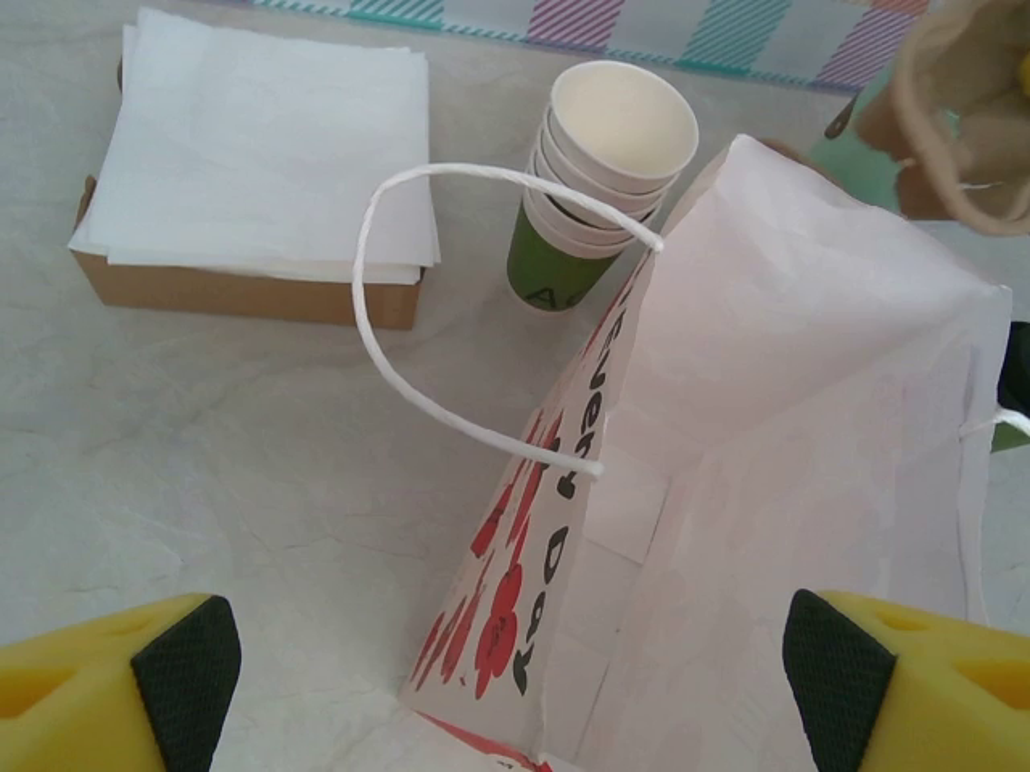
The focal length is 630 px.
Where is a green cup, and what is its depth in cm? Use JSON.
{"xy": [552, 266], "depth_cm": 42.2}
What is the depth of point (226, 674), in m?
0.09
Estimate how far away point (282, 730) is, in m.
0.34
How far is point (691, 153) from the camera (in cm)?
34.8
